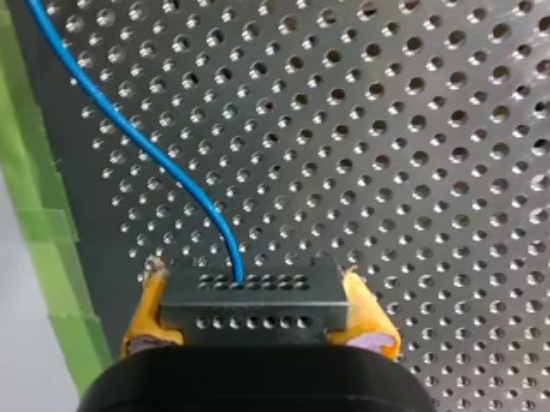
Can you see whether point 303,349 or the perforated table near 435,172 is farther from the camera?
I think the perforated table near 435,172.
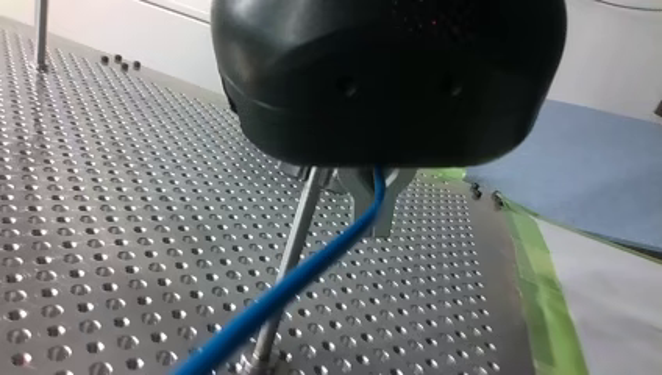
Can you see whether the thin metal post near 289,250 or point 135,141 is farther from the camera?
I think point 135,141.
